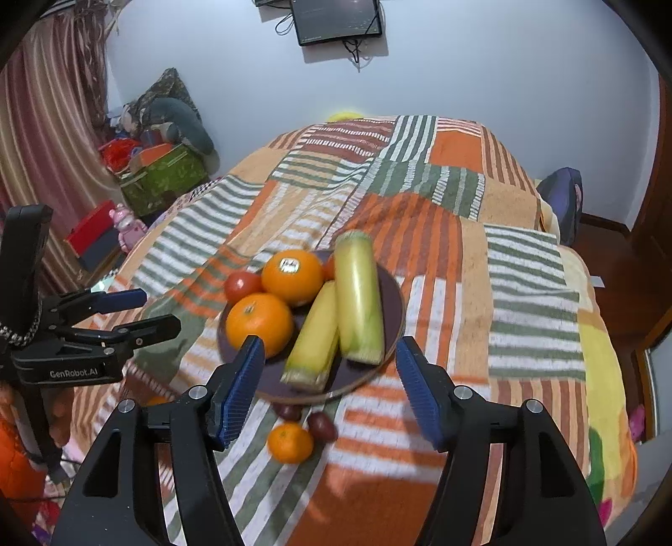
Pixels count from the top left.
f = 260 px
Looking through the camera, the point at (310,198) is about 0.448m away.
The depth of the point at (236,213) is 0.441m.
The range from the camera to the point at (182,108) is 1.108m.
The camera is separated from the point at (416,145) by 0.488m.
